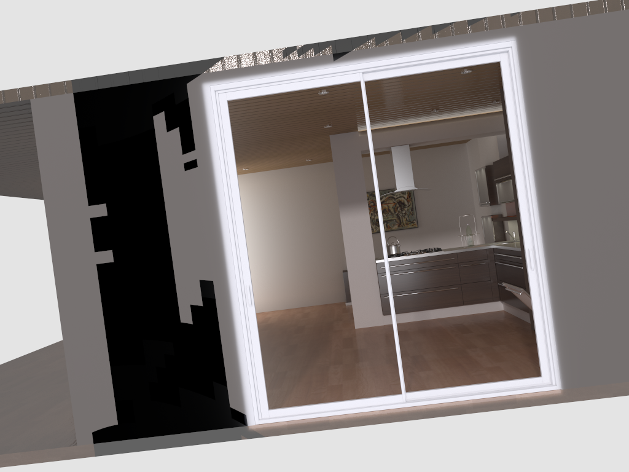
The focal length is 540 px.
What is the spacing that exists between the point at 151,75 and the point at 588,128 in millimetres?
3287

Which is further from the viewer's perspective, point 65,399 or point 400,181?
point 400,181

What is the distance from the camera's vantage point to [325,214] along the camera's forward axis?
10.5 meters

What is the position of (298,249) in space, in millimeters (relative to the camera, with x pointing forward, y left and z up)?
(10523, 314, -267)

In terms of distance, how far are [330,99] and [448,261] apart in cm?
305

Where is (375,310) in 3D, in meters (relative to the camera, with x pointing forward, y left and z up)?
(7.53, -0.84, -1.02)

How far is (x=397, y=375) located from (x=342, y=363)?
0.86 meters

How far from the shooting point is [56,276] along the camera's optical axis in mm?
4208

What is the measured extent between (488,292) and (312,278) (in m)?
3.94

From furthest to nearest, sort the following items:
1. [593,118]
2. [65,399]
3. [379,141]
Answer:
[379,141]
[65,399]
[593,118]

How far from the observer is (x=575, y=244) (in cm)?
401

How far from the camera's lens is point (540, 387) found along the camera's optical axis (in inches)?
159

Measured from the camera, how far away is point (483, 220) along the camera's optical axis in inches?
341

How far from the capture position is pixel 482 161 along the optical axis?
8.83m

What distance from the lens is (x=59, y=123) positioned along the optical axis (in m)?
4.19

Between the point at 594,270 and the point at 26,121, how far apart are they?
15.9 feet

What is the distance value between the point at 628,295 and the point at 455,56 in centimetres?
217

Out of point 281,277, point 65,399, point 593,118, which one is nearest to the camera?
point 593,118

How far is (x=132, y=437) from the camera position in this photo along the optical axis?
165 inches

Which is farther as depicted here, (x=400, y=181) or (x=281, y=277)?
(x=281, y=277)

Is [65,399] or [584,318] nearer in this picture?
[584,318]

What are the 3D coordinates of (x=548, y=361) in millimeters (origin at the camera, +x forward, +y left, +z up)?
(4073, -1752, -935)

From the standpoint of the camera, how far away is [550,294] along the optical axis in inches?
158
